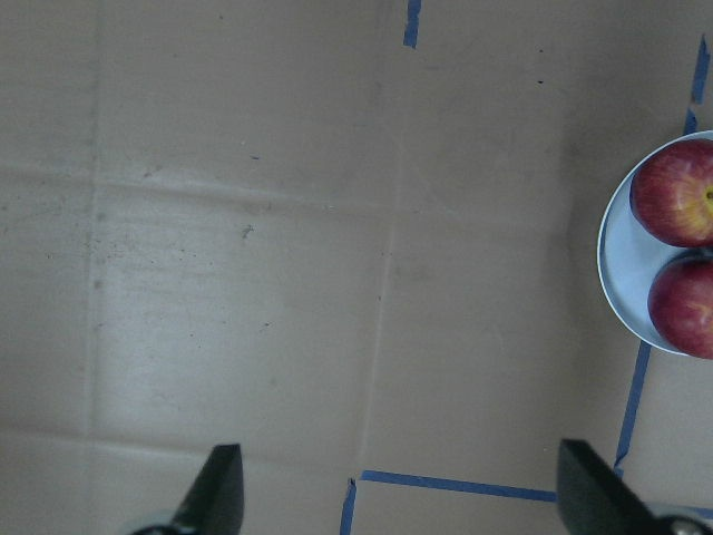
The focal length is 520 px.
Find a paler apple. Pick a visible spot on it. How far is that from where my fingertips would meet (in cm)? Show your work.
Where the fingertips would meet: at (396, 454), depth ≈ 16.0 cm
Paler apple: at (672, 186), depth ≈ 35.8 cm
Forward = object depth - fingertip depth = 35.8 - 16.0 = 19.8 cm
Right of the fingertips ≈ 20.5 cm
Down from the fingertips ≈ -11.4 cm
Straight-line distance = √(forward² + right² + down²) = √(19.8² + 20.5² + (-11.4)²) = 30.7 cm
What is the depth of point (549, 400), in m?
0.453
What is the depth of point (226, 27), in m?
0.411
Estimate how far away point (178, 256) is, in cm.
43.8
